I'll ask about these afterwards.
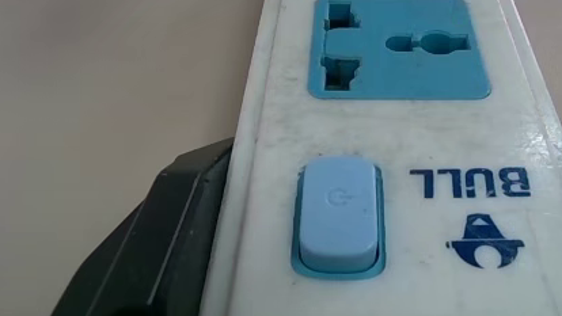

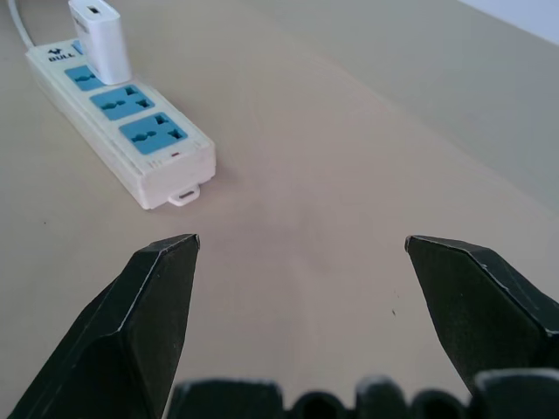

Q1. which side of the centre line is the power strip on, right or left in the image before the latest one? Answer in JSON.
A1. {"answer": "right"}

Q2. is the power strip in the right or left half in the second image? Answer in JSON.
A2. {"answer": "left"}

